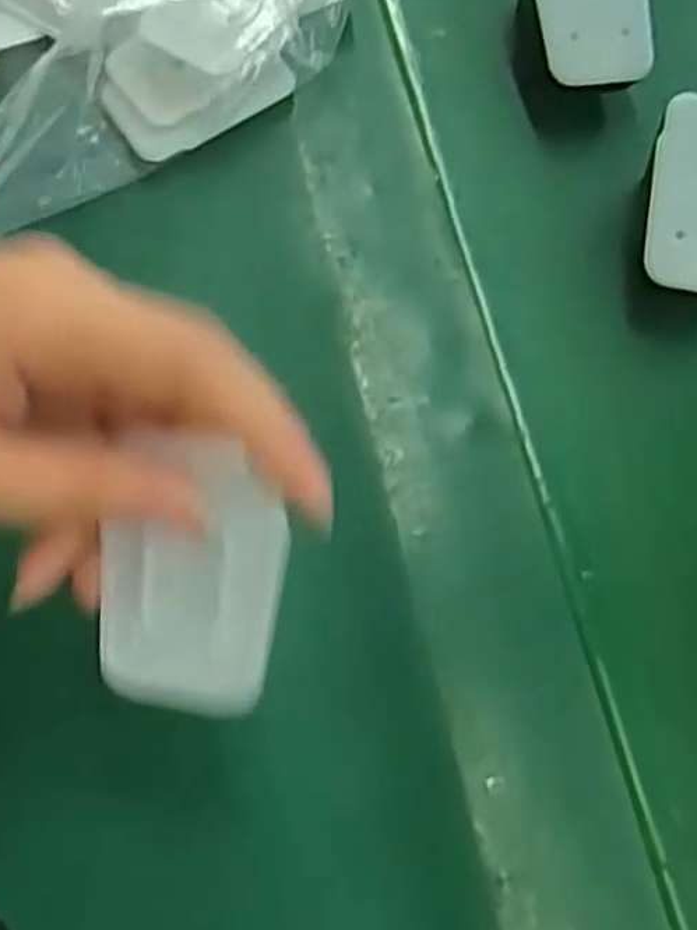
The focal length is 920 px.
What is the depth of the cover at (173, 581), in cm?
22.4
